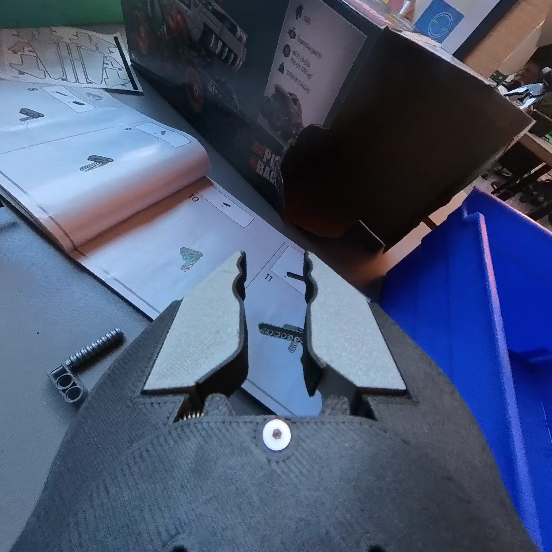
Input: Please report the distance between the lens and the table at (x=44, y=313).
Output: 0.133 m
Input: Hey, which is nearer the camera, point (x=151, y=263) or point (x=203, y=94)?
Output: point (x=151, y=263)
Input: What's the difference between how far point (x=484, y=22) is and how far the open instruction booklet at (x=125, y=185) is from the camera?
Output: 0.033 m
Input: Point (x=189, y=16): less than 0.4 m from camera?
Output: yes
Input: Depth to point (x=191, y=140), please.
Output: 0.195 m
